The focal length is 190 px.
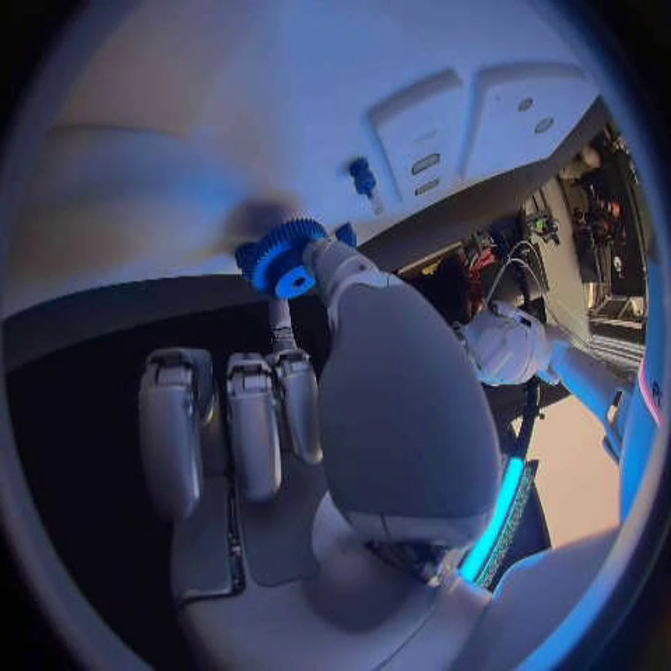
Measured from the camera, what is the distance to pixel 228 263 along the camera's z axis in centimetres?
15.8

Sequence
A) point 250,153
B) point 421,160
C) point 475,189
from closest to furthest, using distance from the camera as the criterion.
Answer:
1. point 250,153
2. point 421,160
3. point 475,189

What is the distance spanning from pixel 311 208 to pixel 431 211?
18.5 centimetres

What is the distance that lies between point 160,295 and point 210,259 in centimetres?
7.6

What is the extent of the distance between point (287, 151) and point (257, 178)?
2.1 cm

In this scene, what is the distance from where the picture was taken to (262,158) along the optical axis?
0.076 metres

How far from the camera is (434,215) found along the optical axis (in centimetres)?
23.8

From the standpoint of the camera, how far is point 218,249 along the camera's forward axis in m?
0.131

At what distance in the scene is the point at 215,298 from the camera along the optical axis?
234mm

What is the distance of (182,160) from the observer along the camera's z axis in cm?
5.3

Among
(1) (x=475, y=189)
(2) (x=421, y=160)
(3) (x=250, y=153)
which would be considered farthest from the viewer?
(1) (x=475, y=189)

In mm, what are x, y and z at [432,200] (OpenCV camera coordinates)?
(121, -127, 184)

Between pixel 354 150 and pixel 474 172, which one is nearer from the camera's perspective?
pixel 354 150

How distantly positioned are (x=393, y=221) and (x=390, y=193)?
7.3 cm

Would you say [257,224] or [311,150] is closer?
[311,150]

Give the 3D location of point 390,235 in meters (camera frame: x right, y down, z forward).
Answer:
(0.092, -0.121, 0.265)

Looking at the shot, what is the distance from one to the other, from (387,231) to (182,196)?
9.69 inches

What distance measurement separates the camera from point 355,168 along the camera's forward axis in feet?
0.351

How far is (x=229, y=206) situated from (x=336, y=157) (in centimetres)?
6.9

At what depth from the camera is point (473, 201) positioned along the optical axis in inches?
8.36

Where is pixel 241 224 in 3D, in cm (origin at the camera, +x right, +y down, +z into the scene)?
(-6.3, -6.3, 11.8)

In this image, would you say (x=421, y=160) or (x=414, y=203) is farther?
(x=414, y=203)

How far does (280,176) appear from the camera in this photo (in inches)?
3.71
